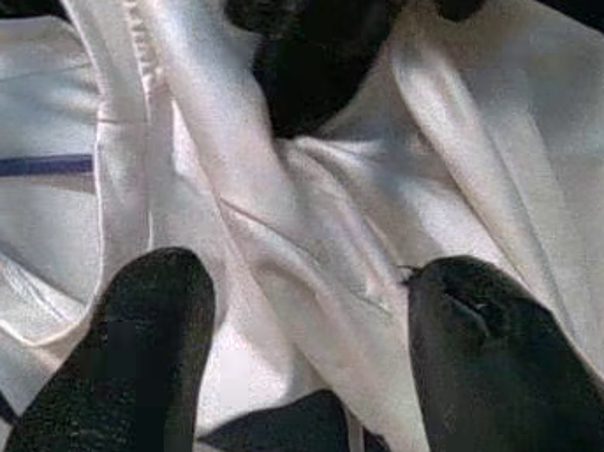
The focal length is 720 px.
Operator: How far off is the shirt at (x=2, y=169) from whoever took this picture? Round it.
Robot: 0.25 metres
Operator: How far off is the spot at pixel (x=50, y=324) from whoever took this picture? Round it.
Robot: 0.27 metres
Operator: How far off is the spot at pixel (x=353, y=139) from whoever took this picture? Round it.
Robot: 0.20 metres
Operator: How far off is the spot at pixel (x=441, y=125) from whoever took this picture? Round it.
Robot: 0.20 metres
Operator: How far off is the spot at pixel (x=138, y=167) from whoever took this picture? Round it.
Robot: 0.22 metres
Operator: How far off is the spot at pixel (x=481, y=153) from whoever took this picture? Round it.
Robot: 0.20 metres
